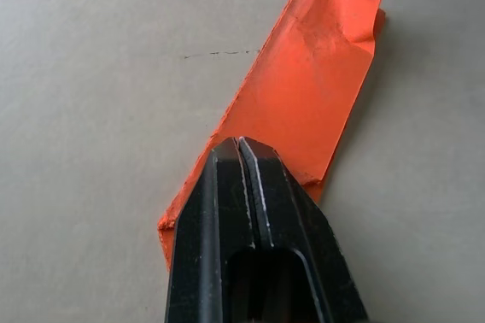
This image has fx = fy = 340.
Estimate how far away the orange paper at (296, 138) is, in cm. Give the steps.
Physical size ≈ 3.7 cm
Opposite edges: (232, 101), (331, 159)
Size in pixels = √((331 - 232)² + (159 - 101)²) = 115 px
Depth = focal length × physical size / size in pixels = 340 × 3.7 / 115 = 10.9 cm
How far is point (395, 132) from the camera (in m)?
0.109
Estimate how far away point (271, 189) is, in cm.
6.8
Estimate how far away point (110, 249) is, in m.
0.097
